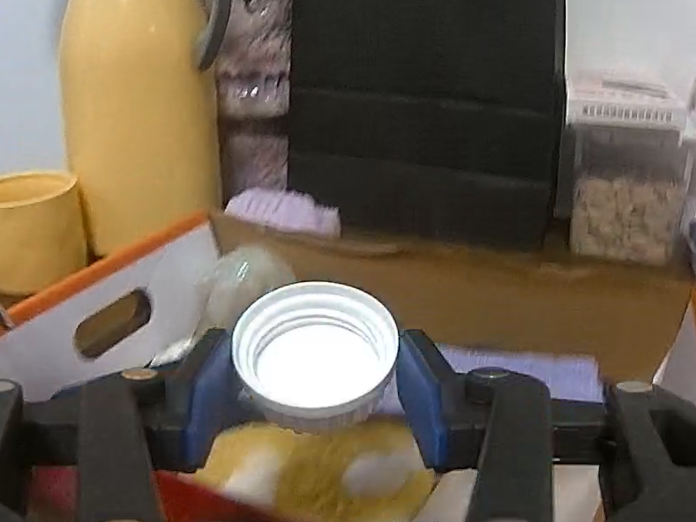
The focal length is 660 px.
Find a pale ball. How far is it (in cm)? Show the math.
Location: (249, 278)
Edge pixels: (201, 313), (276, 254)
Span in pixels = √((276 − 201)² + (313 − 254)²) = 95 px
Real span ≈ 6.1 cm
Distance = focal length × real span / span in pixels = 660 × 6.1 / 95 = 42.4 cm
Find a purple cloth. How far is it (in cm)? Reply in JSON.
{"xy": [572, 379], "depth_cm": 25.3}
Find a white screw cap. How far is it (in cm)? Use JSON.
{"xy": [315, 357], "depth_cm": 14.0}
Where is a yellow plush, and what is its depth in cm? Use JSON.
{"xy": [320, 476], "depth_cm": 22.9}
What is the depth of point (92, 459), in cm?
7.0
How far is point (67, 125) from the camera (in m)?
0.54
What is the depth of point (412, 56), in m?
0.57
